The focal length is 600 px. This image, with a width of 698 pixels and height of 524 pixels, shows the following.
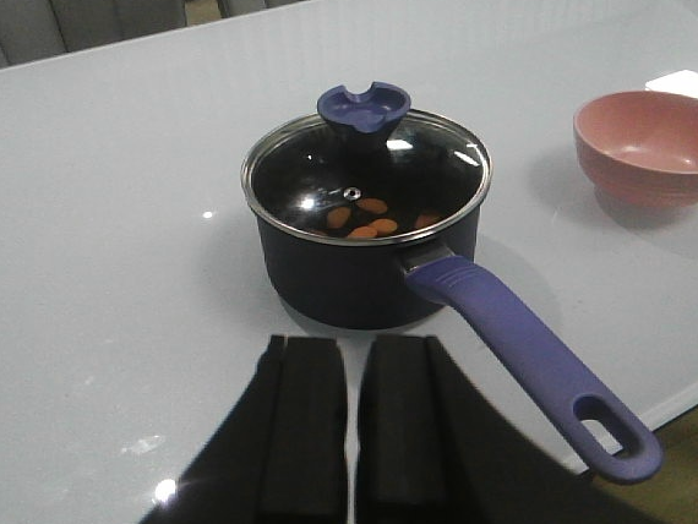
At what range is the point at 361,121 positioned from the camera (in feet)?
1.24

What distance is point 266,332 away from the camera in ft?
1.40

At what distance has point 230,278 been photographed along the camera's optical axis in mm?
471

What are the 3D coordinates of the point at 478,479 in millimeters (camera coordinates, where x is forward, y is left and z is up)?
(76, -16, -27)

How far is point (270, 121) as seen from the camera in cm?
65.2

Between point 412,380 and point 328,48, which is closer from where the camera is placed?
point 412,380

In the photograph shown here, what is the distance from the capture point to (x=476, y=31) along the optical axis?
0.81m

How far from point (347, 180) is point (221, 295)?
0.13 m

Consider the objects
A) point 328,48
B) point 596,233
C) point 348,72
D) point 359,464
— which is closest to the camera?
point 359,464

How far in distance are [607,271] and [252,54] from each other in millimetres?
547

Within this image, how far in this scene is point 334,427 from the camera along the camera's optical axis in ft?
0.30

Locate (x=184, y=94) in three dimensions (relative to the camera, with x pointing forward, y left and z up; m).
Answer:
(0.711, 0.196, 0.199)

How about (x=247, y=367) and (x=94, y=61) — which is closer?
(x=247, y=367)

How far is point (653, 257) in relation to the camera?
0.46 m

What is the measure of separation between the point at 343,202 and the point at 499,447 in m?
0.39

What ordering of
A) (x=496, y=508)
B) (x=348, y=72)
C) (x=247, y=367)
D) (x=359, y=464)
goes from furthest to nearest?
(x=348, y=72) → (x=247, y=367) → (x=359, y=464) → (x=496, y=508)

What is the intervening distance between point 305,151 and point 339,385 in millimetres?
388

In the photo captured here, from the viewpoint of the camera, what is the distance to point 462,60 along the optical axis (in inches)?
29.16

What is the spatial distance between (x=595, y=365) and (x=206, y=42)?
677 mm

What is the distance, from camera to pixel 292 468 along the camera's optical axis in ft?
0.27

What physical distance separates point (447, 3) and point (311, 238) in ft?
2.19

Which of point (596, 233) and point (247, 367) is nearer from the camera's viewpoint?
point (247, 367)

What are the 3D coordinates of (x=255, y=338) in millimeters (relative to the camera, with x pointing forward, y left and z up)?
(423, 66, -53)
